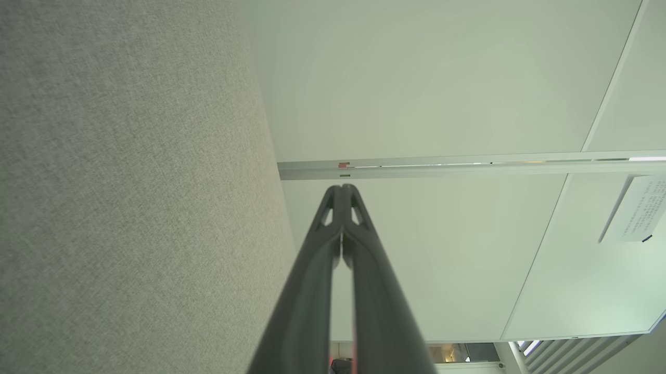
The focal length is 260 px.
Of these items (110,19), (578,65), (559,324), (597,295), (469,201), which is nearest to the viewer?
(110,19)

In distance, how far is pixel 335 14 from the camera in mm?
579

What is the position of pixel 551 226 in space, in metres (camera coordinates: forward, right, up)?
(0.827, 0.738, -0.160)

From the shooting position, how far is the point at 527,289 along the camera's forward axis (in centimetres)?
95.4

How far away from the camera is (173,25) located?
20.8cm

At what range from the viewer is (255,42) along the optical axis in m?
0.63

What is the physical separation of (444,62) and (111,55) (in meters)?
0.64

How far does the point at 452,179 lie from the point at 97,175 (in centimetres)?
79.7

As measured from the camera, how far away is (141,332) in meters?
0.18

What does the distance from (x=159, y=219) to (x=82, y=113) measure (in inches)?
3.51

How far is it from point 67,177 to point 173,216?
3.30 inches

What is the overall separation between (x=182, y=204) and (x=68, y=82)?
0.12m

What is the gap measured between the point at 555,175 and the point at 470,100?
381 mm

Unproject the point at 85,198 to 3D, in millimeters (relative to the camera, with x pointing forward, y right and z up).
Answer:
(141, -143, -11)

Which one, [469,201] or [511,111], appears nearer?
[511,111]

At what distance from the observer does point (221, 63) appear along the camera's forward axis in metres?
0.28

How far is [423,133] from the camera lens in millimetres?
696

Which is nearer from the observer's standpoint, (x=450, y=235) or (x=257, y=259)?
(x=257, y=259)

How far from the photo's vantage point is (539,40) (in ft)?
1.89

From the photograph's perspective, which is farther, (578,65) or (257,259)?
(578,65)

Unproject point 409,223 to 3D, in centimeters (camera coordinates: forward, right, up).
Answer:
(84.9, 25.8, -14.9)

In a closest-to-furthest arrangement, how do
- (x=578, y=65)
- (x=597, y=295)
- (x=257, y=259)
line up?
(x=257, y=259)
(x=578, y=65)
(x=597, y=295)

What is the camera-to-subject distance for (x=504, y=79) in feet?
2.03
